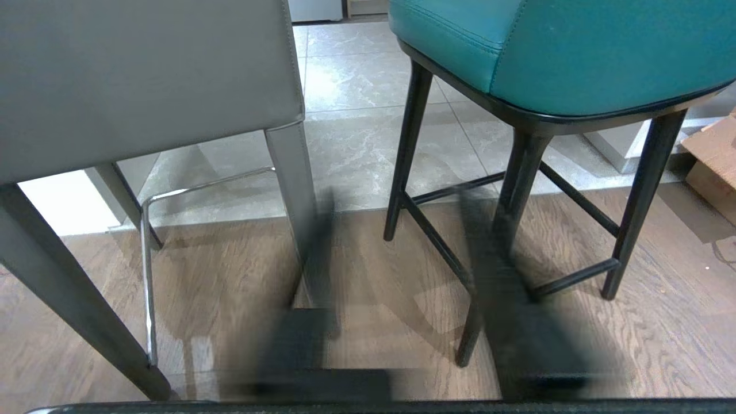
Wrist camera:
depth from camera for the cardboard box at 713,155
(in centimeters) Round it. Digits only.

95

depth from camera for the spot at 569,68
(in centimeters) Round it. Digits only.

36

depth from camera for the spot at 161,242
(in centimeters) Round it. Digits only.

97

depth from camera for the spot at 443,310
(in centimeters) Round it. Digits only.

83

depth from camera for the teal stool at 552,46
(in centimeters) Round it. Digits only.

35

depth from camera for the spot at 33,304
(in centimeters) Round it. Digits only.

86

